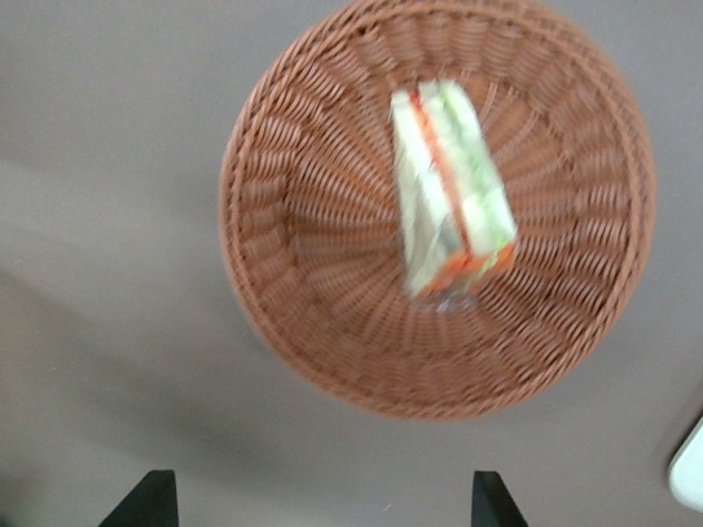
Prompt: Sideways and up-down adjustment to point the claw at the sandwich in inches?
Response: 2.4 in to the right; 4.1 in up

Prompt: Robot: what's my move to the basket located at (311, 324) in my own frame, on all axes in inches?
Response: 1.2 in to the left; 0.3 in up; 9.6 in forward

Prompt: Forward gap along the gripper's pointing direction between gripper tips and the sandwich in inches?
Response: 5.7 in

